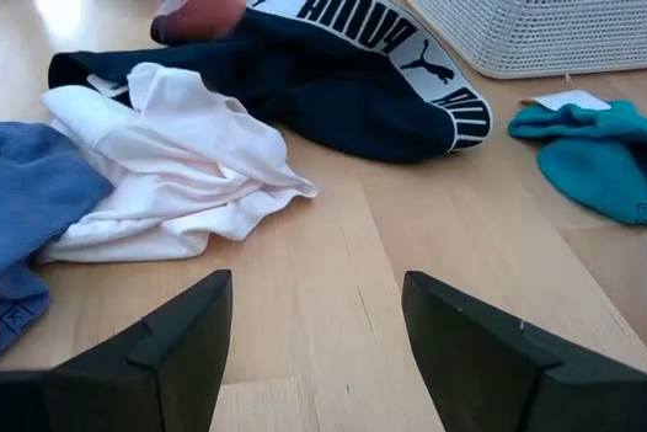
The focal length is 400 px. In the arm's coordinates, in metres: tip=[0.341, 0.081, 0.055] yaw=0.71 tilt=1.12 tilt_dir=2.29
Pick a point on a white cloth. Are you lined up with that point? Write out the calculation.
White cloth: pixel (188, 155)
Spot straight below the gripper: (315, 386)
Gap right in the picture ≈ -0.058 m
Gap up in the picture ≈ 0.095 m
Picture right, in the arm's axes = (cos(yaw), sin(yaw)) = (cos(0.71), sin(0.71)) = (0.758, 0.652)
Picture up, in the arm's axes = (-sin(yaw), cos(yaw)) = (-0.652, 0.758)
Move = gap right · picture right + gap up · picture up = -0.058 · (0.758, 0.652) + 0.095 · (-0.652, 0.758) = (-0.106, 0.034) m
Goal = tip + move = (0.341, 0.081) + (-0.106, 0.034) = (0.235, 0.115) m
Length of the move = √((-0.106)² + 0.034²) = 0.111 m
Lined up (within 0.02 m)? 0.111 ≥ 0.02, so no
